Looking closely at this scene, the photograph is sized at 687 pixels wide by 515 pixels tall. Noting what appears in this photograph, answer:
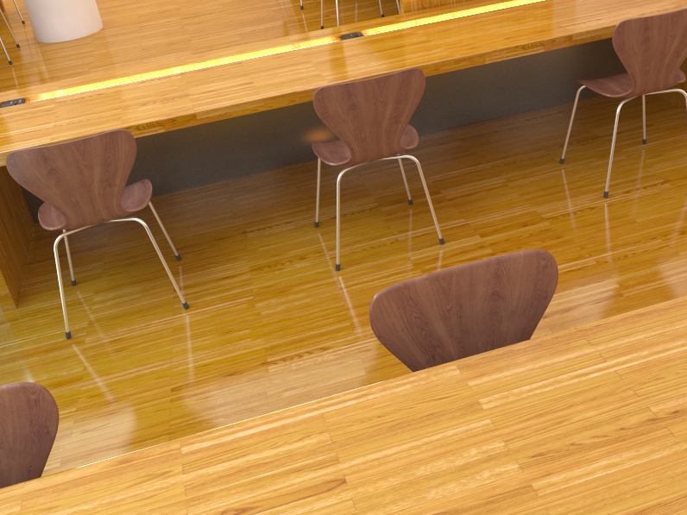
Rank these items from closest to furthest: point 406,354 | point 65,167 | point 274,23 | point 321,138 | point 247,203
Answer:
point 406,354 → point 65,167 → point 247,203 → point 321,138 → point 274,23

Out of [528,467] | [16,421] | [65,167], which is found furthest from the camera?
[65,167]

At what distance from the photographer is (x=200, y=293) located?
2812 mm

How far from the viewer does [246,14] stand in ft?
15.9

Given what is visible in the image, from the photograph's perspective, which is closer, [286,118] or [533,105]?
[286,118]

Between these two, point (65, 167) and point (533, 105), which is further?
point (533, 105)

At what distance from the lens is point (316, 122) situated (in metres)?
3.61

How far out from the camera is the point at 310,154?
3680 mm

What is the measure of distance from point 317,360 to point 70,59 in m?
2.93

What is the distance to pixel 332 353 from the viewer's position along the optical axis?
242 cm

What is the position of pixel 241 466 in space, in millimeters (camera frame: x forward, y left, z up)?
(1229, 163, -333)

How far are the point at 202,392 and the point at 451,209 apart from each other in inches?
51.6

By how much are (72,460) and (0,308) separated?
3.25 ft

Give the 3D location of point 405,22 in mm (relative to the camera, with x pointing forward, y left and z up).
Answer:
(3366, -273, 1040)

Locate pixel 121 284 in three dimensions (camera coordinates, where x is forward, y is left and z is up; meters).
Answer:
(2.94, 0.85, -0.10)

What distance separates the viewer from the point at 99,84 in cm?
317

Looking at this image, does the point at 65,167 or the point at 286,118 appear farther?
the point at 286,118

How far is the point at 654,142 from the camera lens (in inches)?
133

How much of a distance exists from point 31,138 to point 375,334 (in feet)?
5.80

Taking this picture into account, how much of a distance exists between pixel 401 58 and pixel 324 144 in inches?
17.9

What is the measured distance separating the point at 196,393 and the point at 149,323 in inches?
18.3

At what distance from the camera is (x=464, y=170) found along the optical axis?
3394 mm

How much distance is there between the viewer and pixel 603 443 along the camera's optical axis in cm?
117
